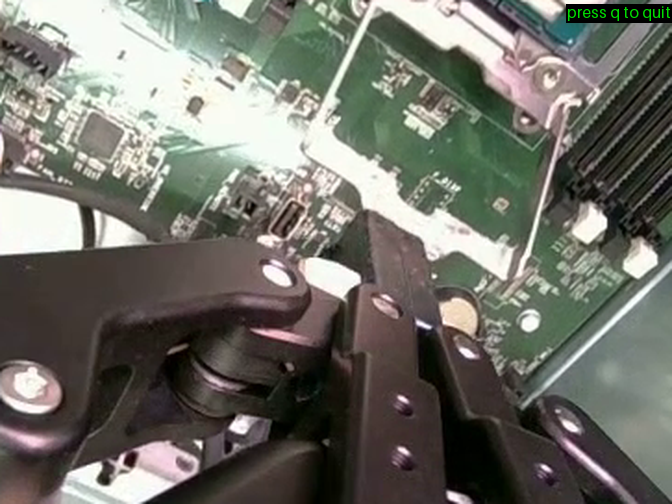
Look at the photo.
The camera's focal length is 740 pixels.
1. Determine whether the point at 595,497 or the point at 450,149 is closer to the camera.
point at 595,497
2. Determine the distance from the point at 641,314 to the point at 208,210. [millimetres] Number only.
140
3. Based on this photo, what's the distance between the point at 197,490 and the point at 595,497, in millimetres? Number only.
67
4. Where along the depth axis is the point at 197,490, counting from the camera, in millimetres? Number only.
76
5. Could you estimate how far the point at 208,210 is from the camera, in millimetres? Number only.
231
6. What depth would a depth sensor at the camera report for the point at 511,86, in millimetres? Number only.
201
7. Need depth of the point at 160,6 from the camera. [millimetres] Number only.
203
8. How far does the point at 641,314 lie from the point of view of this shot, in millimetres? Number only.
230
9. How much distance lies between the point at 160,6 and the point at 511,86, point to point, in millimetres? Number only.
97
